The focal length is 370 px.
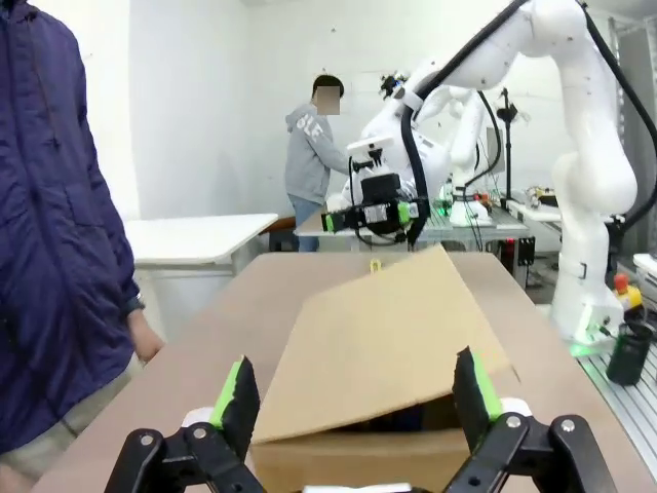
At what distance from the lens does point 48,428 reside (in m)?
0.332

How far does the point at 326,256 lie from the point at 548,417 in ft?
2.114

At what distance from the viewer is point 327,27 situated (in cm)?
285.8

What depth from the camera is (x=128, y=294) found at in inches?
20.52

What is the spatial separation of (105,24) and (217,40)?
1.193 metres

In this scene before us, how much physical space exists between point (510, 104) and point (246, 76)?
7.474 feet

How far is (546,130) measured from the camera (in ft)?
9.375

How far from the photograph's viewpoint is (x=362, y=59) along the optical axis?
114.76 inches

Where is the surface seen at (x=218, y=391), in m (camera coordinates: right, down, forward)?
(-0.134, 0.168, 0.414)

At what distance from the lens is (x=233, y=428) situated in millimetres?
114

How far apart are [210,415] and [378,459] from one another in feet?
0.504

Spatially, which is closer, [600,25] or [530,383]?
[530,383]

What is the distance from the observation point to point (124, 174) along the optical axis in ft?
5.271

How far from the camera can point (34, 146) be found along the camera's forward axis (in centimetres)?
33.4

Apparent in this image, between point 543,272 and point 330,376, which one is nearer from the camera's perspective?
point 330,376

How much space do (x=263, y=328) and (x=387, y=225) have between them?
247 mm

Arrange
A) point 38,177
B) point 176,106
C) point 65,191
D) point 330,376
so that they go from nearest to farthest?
point 330,376 → point 38,177 → point 65,191 → point 176,106

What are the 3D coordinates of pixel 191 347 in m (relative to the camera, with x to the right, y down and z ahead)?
(-0.204, 0.141, 0.514)

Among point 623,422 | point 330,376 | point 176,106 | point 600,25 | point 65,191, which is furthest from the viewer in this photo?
point 600,25

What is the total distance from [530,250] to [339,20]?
2496 millimetres

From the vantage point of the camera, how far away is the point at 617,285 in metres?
0.714

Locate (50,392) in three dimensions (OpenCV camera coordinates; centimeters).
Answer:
(-34.0, 17.2, 34.0)

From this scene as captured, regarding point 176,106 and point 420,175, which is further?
point 176,106
